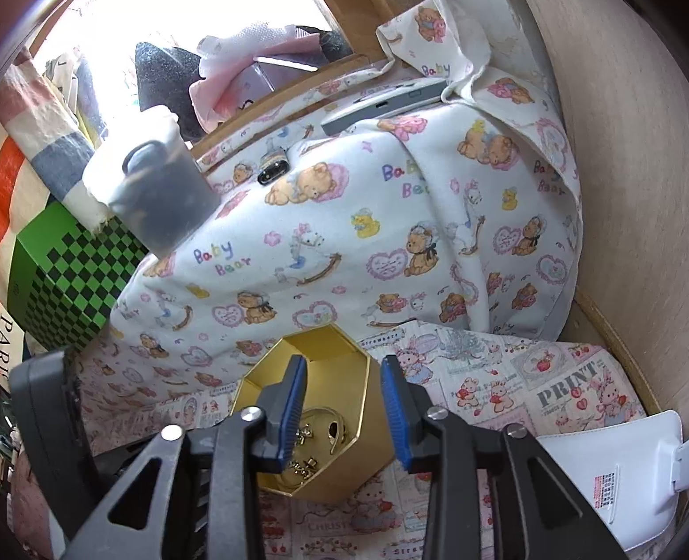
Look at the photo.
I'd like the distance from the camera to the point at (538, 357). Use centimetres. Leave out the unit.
15.3

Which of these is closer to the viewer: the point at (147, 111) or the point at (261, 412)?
point at (261, 412)

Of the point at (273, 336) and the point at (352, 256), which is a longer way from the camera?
point at (273, 336)

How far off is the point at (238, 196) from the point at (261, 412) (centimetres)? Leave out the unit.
14.8

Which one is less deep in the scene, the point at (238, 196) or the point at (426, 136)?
point at (426, 136)

